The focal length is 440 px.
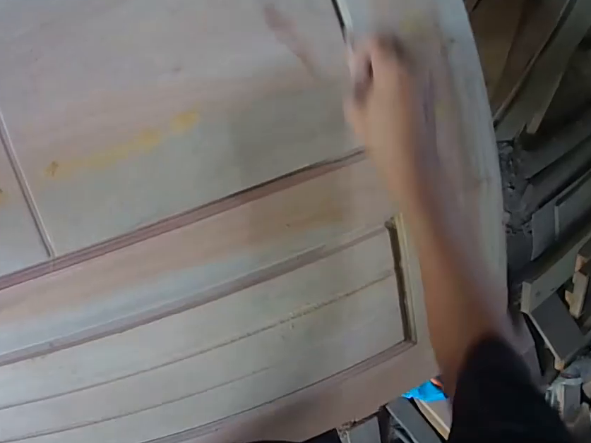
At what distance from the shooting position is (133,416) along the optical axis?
1.440ft

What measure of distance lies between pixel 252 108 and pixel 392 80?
0.434 feet

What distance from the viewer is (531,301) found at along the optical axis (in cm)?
157.7

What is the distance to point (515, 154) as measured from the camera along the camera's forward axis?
5.723 ft

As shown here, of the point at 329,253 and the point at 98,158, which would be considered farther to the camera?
the point at 329,253

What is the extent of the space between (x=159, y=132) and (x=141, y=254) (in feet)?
0.38

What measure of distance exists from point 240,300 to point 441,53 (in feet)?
1.15

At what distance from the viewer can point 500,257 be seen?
1.767 feet

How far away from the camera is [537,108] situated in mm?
1627

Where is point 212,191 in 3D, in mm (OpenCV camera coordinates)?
(-77, -28, 402)

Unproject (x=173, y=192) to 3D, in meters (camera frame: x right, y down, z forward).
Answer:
(-0.113, -0.027, 0.392)

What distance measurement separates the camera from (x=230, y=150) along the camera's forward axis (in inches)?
15.69

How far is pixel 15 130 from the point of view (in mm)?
325

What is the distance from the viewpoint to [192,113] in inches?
14.90

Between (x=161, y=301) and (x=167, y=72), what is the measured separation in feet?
0.73

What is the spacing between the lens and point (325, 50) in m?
0.40

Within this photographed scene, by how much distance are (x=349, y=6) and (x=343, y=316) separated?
0.33 metres

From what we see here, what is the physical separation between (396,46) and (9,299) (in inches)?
17.27

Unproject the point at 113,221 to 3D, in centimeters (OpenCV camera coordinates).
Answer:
(-16.9, 0.1, 37.9)
